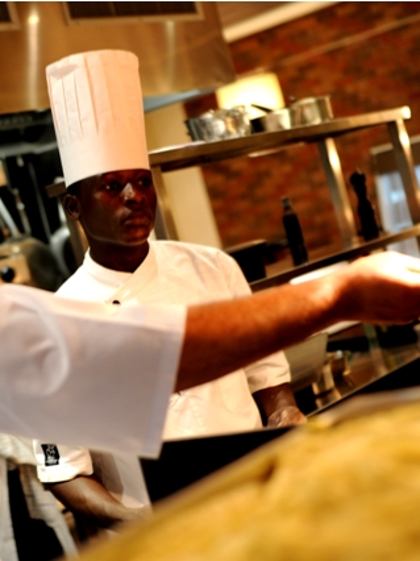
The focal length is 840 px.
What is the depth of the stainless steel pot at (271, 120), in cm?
318.0
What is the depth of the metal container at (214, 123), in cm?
302.0
